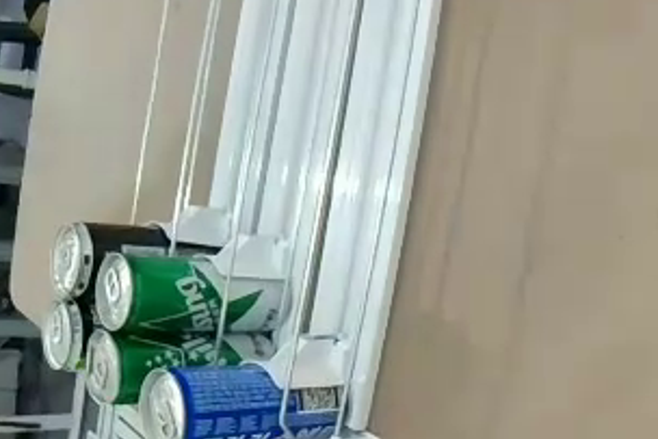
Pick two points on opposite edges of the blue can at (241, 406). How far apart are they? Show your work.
Real size: about 12.8 cm
Edge pixels: (141, 412), (338, 402)
Apparent size = sqrt((338 - 141)^2 + (412 - 402)^2) = 197 px
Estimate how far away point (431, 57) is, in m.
0.478
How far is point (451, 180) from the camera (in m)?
0.466
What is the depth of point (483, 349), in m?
0.444
